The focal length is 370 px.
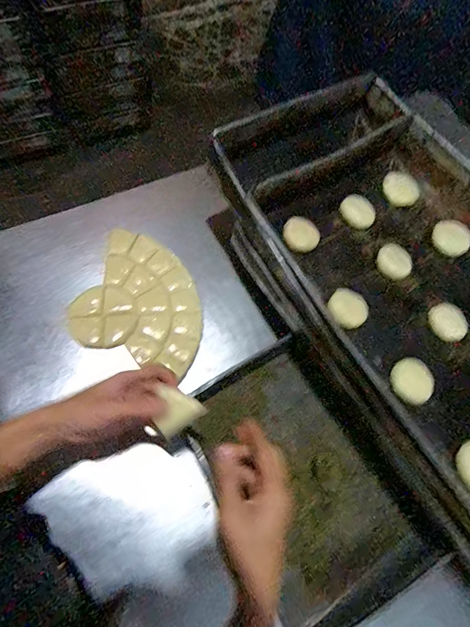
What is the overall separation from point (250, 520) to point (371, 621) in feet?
1.03

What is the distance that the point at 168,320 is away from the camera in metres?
0.62

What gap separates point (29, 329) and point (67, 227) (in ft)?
0.61

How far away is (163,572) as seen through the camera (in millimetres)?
500

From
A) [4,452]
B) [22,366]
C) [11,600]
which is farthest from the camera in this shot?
[22,366]

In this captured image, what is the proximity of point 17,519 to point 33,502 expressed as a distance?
2.6cm

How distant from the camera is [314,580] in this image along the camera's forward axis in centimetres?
51.9

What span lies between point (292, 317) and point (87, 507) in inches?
16.35

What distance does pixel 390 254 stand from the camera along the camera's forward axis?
574mm

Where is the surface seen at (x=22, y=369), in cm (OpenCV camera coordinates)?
(-32.2, 8.5, 56.2)

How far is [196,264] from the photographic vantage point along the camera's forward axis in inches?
26.21

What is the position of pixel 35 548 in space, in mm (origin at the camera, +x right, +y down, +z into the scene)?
(-264, 311, 488)

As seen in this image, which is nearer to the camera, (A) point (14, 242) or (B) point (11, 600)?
(B) point (11, 600)

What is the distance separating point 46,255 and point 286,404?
47.3cm

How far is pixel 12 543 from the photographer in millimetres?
484

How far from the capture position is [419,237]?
614mm

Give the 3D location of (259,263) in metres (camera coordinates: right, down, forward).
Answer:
(0.043, -0.086, 0.638)

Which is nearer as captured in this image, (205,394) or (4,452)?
(4,452)

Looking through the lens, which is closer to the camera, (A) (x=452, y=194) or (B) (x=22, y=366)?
(B) (x=22, y=366)

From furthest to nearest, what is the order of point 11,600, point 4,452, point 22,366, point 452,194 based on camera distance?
point 452,194
point 22,366
point 11,600
point 4,452

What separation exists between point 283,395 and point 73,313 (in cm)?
36.8

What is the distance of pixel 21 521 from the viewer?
496mm

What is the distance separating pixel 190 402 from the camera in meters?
0.42
